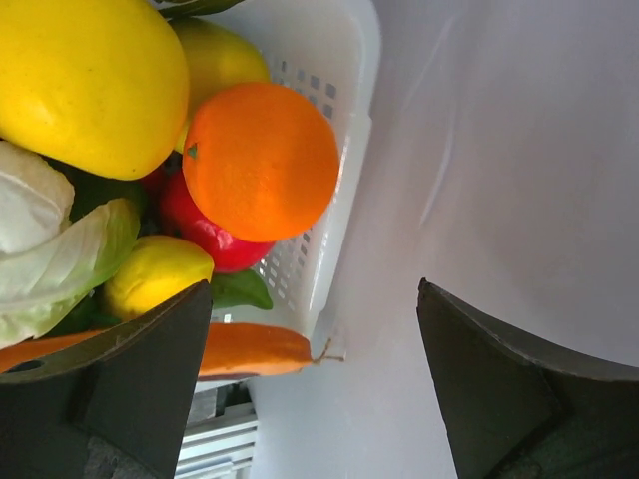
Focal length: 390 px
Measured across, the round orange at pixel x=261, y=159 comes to 7.0 centimeters.
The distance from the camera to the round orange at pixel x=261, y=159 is 16.4 centimeters.
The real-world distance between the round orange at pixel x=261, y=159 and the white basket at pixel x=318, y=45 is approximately 6.6 centimeters.
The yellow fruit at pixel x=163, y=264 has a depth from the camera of 19.8 centimeters.
